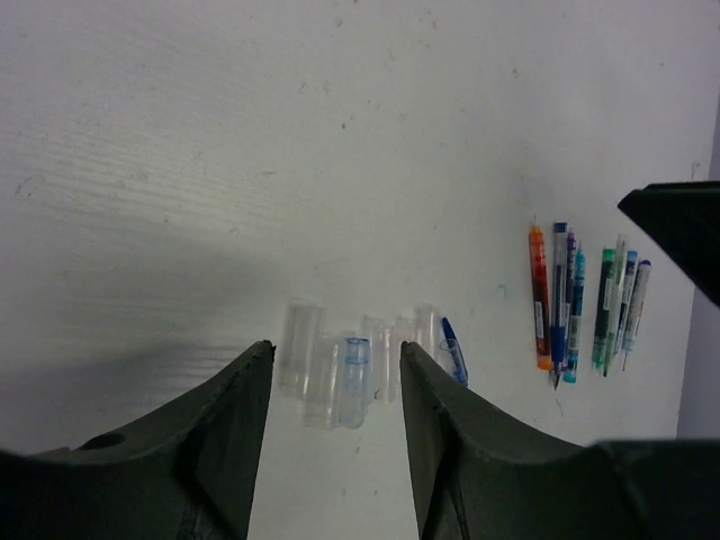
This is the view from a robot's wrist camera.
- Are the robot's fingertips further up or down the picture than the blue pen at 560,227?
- Down.
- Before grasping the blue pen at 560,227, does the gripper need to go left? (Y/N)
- N.
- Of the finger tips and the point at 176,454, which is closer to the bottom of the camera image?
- The point at 176,454.
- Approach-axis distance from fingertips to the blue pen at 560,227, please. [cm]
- 17.7 centimetres.
